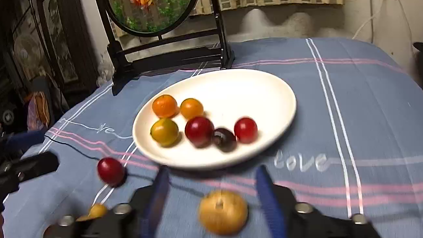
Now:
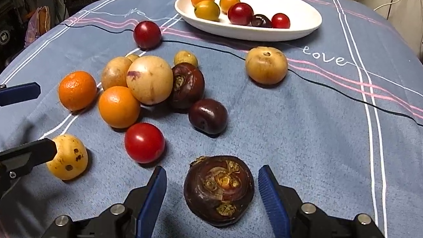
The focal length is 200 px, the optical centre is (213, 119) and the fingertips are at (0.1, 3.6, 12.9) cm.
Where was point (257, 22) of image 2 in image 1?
[217, 140]
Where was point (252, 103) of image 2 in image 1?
out of view
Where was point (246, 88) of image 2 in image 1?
out of view
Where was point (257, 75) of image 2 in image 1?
[212, 228]
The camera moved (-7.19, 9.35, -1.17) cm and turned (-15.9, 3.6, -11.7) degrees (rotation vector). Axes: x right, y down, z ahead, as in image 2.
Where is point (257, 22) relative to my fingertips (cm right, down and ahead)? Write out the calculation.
Match in image 1: (217, 140)
Lens distortion: too large to triangulate
Estimated depth ~ 25.5 cm
Right of the camera ~ 6.2 cm
Down from the camera ~ -13.7 cm
Offset = (right, down, depth) - fingertips = (6.2, -13.7, 25.5) - (0.1, 3.6, 12.9) = (6.1, -17.3, 12.6) cm
If I closed now, would that point be between the fingertips? no
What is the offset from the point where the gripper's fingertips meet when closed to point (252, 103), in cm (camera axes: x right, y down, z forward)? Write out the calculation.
Match in image 1: out of view, so can't triangulate
Estimated depth ~ 18.6 cm
Right of the camera = (x - centre x) * depth / focal length = (252 - 213) * 18.6 / 200 = 3.6 cm
Down from the camera = (y - centre y) * depth / focal length = (103 - 119) * 18.6 / 200 = -1.5 cm
Offset = (right, down, depth) - fingertips = (3.6, -1.5, 18.6) - (0.1, 3.6, 12.9) = (3.5, -5.1, 5.7) cm
If I closed now, would that point be between the fingertips? no
